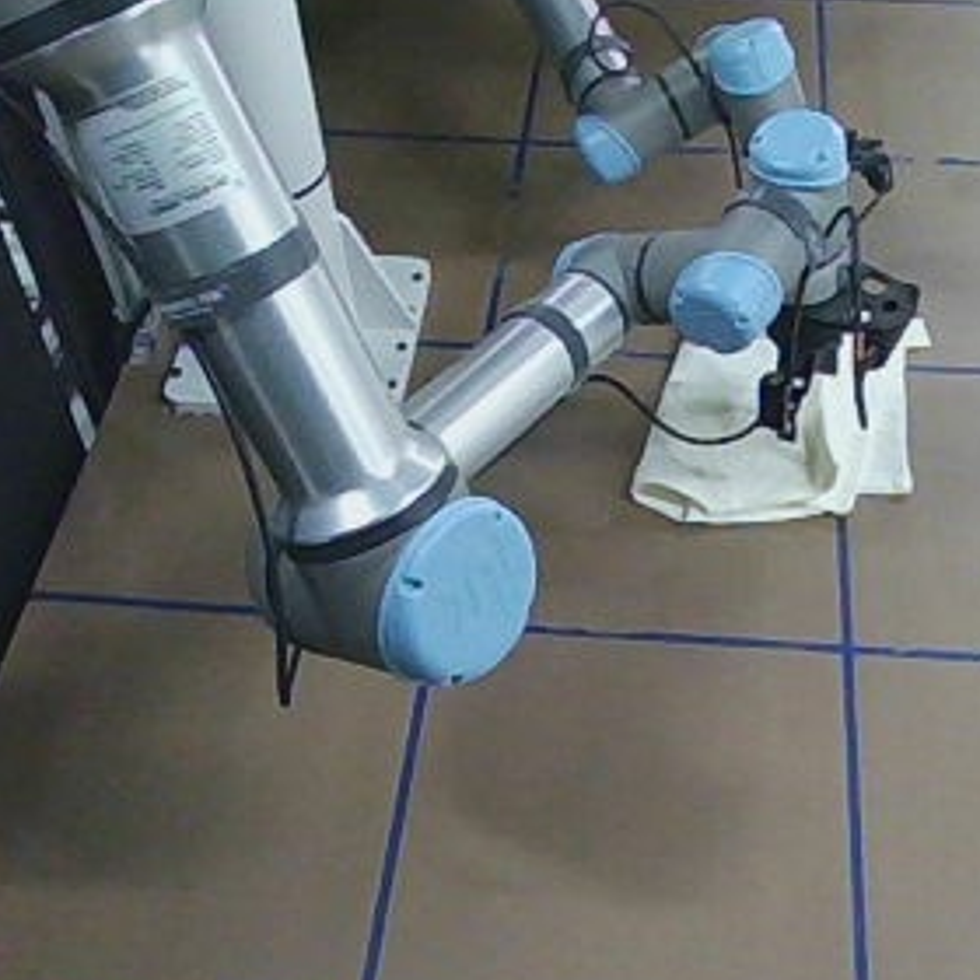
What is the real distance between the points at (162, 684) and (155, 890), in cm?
21.2
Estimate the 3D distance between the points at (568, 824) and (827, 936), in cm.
23.9
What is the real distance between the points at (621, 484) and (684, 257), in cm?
37.4
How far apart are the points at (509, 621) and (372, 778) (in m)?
0.398
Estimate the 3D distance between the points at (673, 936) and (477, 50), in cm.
136.6
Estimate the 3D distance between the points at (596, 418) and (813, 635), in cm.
35.6
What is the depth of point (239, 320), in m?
0.677
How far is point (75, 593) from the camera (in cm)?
126.4
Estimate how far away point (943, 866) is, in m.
1.104
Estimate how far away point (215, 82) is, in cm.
63.2
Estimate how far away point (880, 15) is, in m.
1.890
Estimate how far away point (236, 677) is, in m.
1.215
